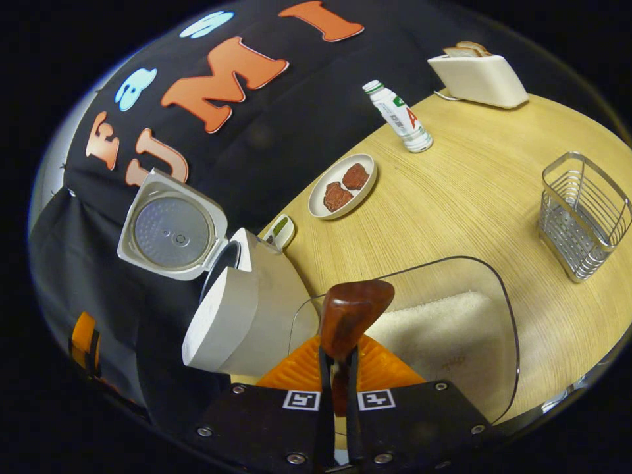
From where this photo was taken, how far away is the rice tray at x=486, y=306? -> Approx. 15.4 centimeters.
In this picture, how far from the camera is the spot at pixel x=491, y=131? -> Approx. 24.0 centimeters.
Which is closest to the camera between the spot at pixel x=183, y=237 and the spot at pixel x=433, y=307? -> The spot at pixel x=433, y=307.
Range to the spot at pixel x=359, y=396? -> Approx. 6.2 centimeters.
